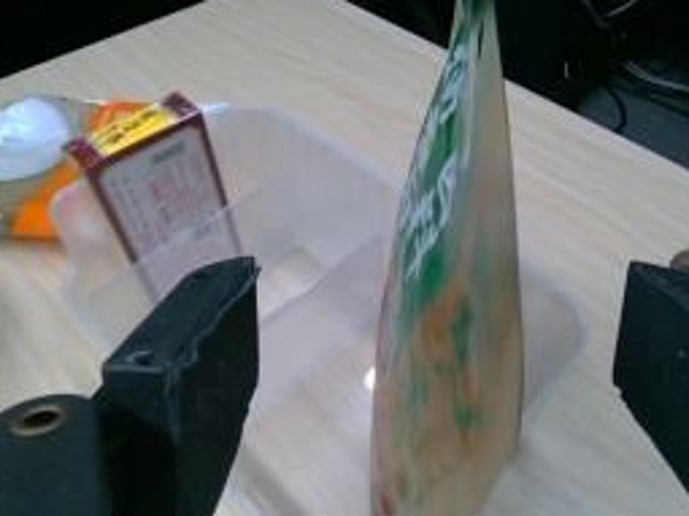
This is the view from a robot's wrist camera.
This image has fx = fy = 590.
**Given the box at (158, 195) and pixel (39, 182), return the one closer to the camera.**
the box at (158, 195)

